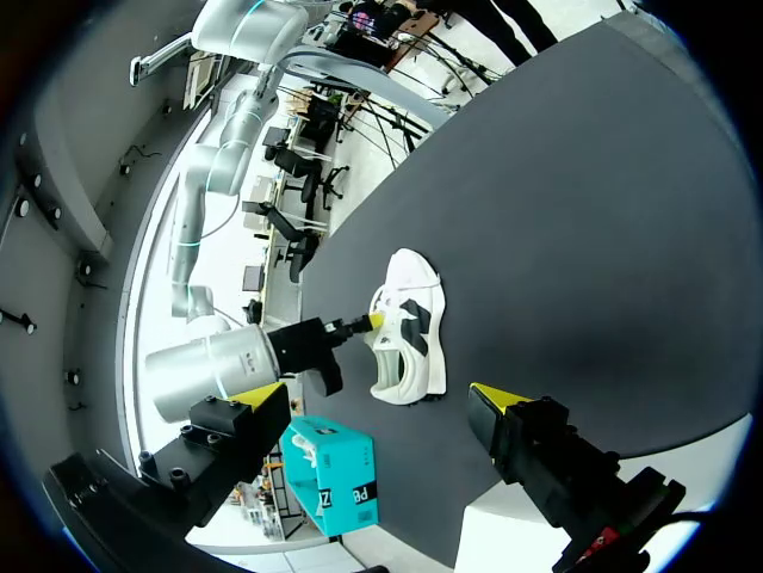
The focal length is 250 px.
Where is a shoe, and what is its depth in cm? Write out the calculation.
Location: (409, 299)
Edge pixels: (404, 248), (404, 404)
Size in pixels = 404 - 248 = 156 px
Physical size ≈ 28.0 cm
Distance = focal length · physical size / size in pixels = 250 · 28.0 / 156 = 44.9 cm
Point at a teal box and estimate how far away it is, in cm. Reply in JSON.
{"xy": [335, 490], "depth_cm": 46.3}
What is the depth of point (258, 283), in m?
3.04
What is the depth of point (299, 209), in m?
3.86
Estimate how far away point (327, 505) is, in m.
0.43
